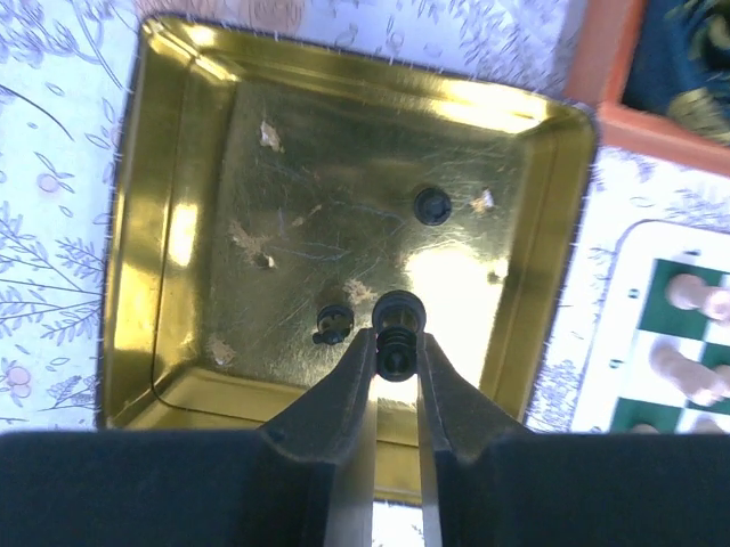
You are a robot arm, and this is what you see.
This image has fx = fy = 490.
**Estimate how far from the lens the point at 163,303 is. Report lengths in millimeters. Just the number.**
239

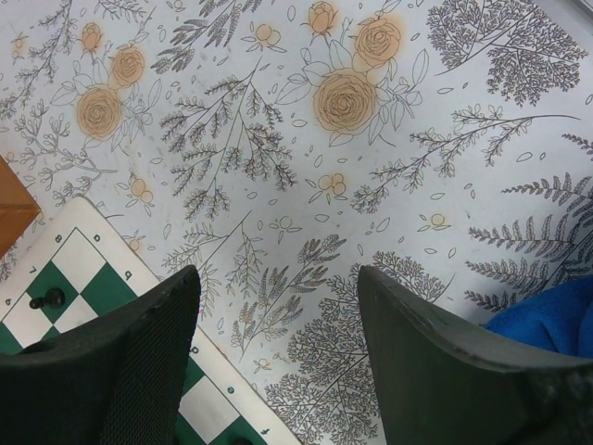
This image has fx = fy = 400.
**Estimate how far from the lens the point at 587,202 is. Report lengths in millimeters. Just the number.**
226

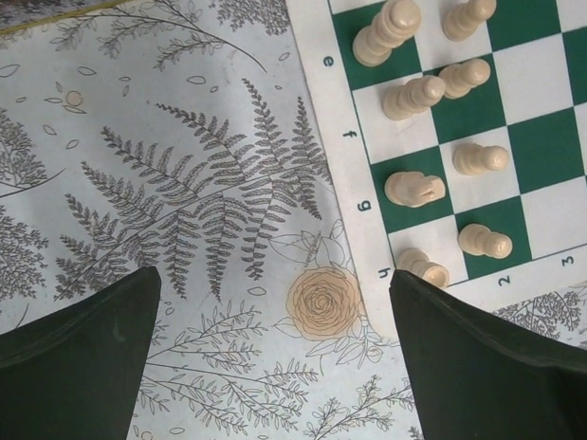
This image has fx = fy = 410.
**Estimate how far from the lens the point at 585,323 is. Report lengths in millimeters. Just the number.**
231

